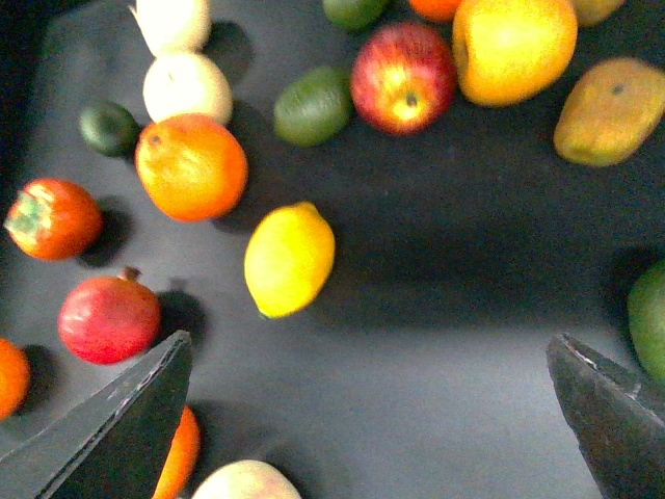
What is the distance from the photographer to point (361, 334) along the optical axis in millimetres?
332

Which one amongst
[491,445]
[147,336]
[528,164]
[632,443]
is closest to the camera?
[632,443]

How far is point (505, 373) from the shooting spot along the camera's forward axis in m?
0.287

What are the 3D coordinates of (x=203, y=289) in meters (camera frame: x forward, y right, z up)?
(0.404, -0.126, -0.034)

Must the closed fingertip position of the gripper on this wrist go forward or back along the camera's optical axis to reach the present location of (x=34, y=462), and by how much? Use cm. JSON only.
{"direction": "back", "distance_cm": 4.1}

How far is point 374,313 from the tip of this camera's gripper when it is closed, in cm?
23.5

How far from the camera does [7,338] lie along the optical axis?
1.607ft

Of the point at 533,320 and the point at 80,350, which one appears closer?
the point at 533,320

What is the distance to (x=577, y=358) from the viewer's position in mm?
89

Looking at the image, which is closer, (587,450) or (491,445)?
(587,450)

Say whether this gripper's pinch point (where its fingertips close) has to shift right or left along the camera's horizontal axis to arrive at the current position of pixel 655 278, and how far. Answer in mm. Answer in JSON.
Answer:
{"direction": "right", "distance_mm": 177}

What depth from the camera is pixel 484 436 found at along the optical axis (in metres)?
0.281

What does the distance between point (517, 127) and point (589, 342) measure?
0.572 feet

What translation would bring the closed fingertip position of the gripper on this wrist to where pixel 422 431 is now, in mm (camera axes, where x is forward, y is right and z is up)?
(196, 57, -105)

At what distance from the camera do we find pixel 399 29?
32.8 centimetres

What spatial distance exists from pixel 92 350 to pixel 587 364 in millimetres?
375

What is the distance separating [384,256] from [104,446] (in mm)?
290

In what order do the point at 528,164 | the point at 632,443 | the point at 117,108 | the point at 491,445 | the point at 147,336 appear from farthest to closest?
1. the point at 117,108
2. the point at 147,336
3. the point at 528,164
4. the point at 491,445
5. the point at 632,443

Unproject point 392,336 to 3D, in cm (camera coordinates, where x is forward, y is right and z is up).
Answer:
(32.3, 4.7, -6.4)

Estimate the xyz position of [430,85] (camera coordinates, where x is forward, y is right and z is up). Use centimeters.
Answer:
(31.9, 7.6, 13.1)

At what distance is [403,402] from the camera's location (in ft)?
1.004

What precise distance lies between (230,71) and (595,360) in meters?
0.494

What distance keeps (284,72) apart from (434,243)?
10.31 inches

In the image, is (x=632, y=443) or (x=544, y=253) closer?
(x=632, y=443)

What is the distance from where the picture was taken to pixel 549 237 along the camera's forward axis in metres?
0.302

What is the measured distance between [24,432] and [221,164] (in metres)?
0.363

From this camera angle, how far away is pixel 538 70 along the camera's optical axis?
297mm
